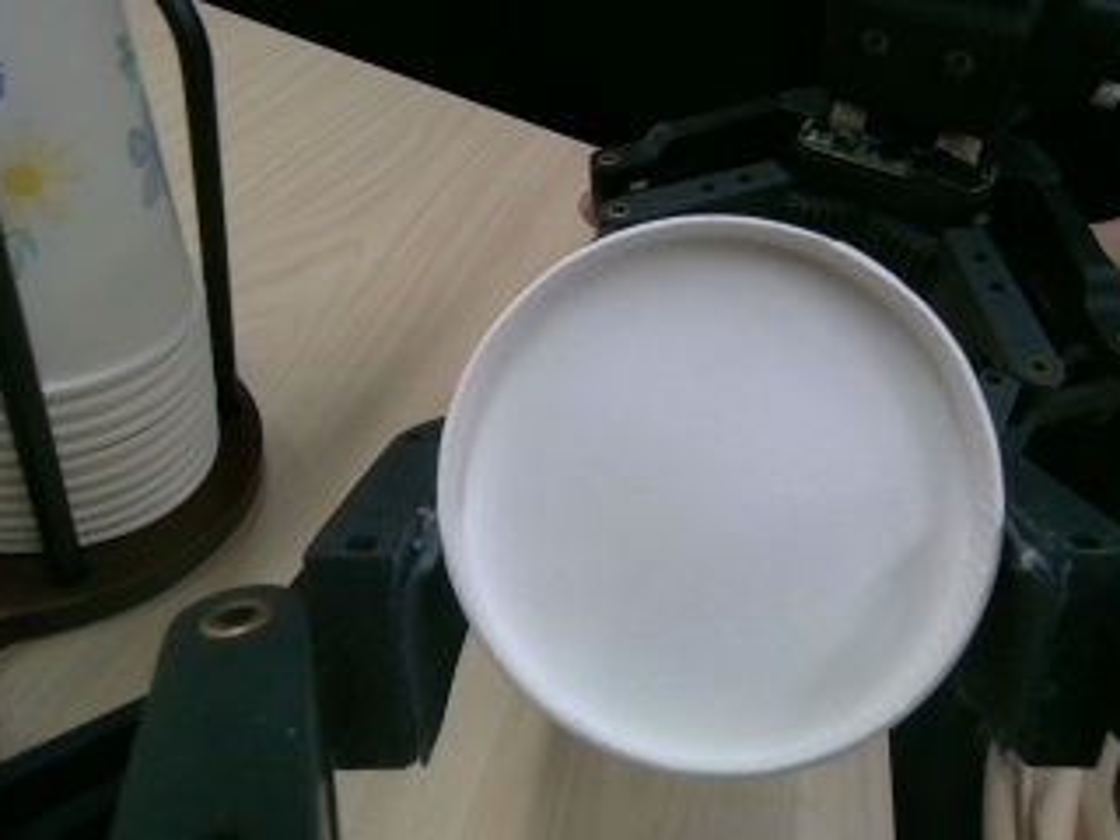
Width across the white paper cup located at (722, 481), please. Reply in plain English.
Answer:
The breadth of the white paper cup located at (722, 481) is about 6 cm.
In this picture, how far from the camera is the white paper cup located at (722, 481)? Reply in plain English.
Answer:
In camera coordinates, the white paper cup located at (722, 481) has a depth of 8 cm.
